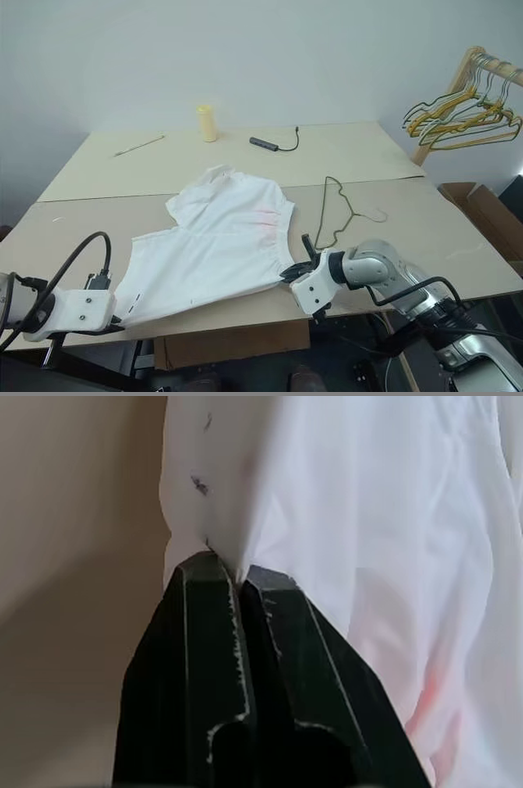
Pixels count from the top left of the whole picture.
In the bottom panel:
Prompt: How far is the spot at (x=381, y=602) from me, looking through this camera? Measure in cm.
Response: Its depth is about 15.4cm.

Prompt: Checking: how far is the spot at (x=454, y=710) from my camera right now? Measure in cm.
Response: Its depth is about 21.9cm.

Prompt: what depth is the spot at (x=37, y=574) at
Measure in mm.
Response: Roughly 100mm.

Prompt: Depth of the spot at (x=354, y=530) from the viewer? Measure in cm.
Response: Looks like 13.8cm.

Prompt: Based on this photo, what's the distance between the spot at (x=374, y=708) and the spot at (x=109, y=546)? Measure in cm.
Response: Roughly 6.4cm in a straight line.

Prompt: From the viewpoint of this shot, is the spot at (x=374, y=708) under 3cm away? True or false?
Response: false

